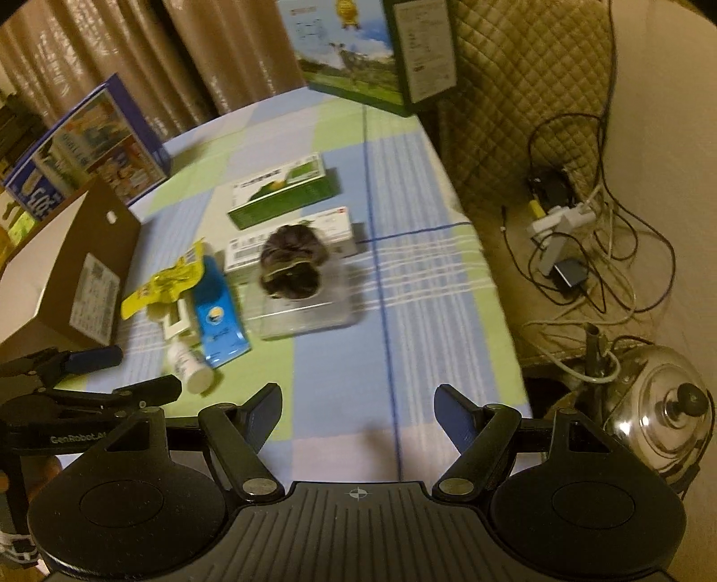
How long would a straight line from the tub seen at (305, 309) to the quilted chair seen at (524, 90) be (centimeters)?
61.4
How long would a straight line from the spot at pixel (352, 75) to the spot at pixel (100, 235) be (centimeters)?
43.0
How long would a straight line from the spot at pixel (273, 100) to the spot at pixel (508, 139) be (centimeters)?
49.2
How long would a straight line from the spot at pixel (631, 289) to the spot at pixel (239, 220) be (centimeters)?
71.9
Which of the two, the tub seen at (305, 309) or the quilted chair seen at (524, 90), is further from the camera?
quilted chair
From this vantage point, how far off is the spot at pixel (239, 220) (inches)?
14.0
